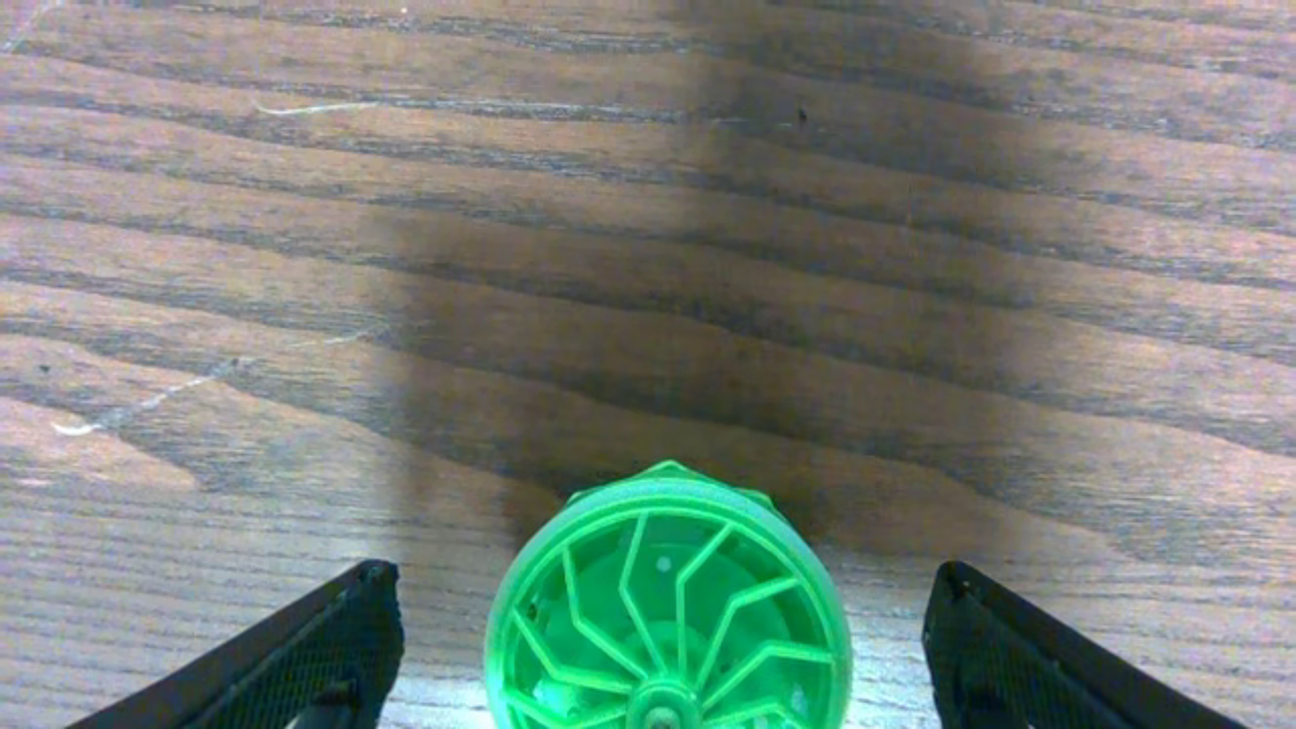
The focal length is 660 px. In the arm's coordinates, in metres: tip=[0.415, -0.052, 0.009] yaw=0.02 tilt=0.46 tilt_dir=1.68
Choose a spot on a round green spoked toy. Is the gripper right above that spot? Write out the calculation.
Round green spoked toy: at (669, 632)
Going straight down, the gripper lands at: (646, 598)
Offset right in the picture ≈ 0.003 m
Offset up in the picture ≈ 0.000 m
Picture right, in the arm's axes = (cos(yaw), sin(yaw)) = (cos(0.02), sin(0.02)) = (1.000, 0.020)
Picture up, in the arm's axes = (-sin(yaw), cos(yaw)) = (-0.020, 1.000)
Move = offset right · picture right + offset up · picture up = 0.003 · (1.000, 0.020) + 0.000 · (-0.020, 1.000) = (0.003, 0.000) m
Target = tip + move = (0.415, -0.052) + (0.003, 0.000) = (0.418, -0.052) m
Distance to move = √(0.003² + 0.000²) = 0.003 m
Lined up (within 0.02 m)? 0.003 < 0.02, so yes
